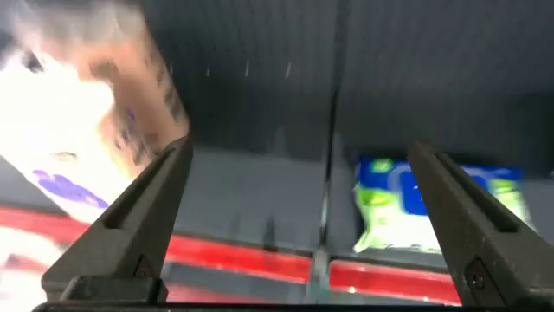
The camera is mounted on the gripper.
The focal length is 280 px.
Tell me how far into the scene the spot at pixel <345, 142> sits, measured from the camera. 420 mm
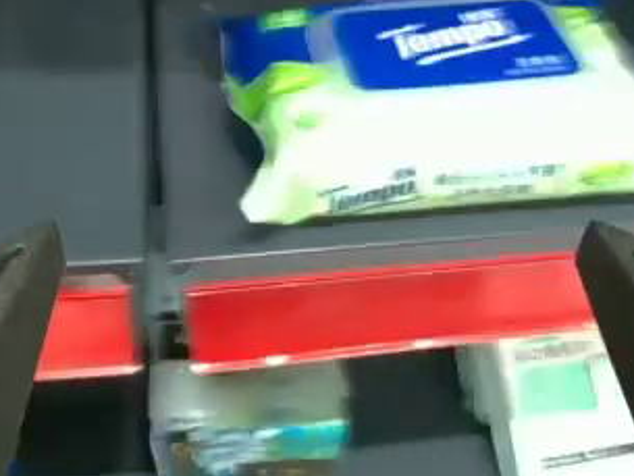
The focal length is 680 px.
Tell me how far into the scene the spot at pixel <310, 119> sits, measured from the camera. 267 mm
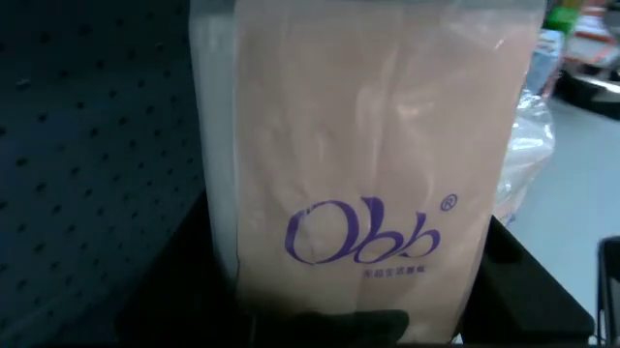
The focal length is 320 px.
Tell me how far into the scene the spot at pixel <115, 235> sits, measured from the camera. 320 mm
